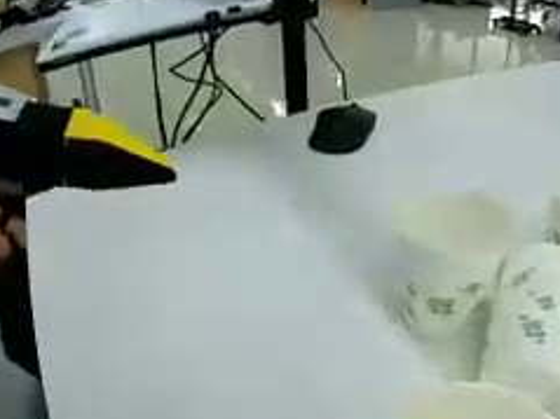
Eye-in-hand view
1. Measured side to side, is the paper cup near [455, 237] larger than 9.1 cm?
no
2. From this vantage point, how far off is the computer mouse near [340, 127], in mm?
About 552 mm.
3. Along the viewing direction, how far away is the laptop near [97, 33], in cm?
That's 48.4 cm.
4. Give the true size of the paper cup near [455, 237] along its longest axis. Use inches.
It comes to about 3.5 in.
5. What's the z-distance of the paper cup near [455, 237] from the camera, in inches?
That's 11.2 in.
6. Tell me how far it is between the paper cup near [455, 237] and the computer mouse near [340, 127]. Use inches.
~11.8 in
